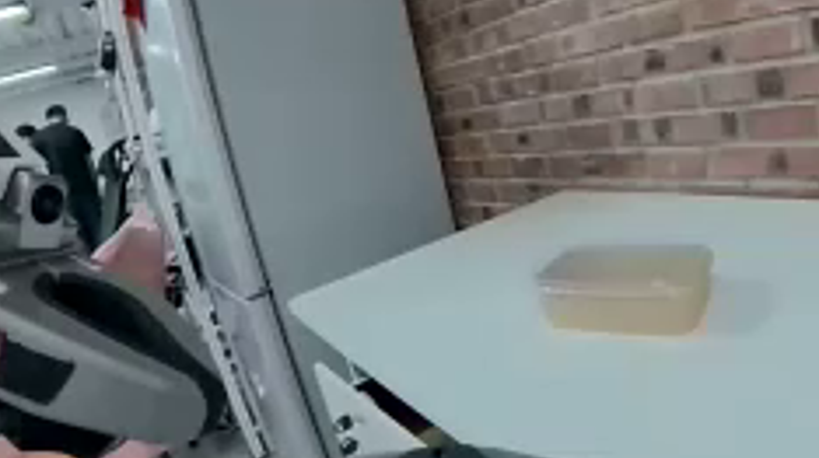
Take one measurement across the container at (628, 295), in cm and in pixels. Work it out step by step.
True size ≈ 15.4 cm
Edges: (540, 291), (708, 291)
Apparent size = 708 − 540 = 168 px
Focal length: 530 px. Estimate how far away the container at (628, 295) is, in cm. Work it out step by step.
Depth = focal length × true size ÷ apparent size = 530 × 15.4 ÷ 168 = 48.6 cm
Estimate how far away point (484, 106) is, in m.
1.21
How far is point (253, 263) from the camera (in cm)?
102.7
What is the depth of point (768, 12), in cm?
65.2
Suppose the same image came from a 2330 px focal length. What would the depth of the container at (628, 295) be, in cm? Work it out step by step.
Depth = focal length × true size ÷ apparent size = 2330 × 15.4 ÷ 168 = 213.6 cm
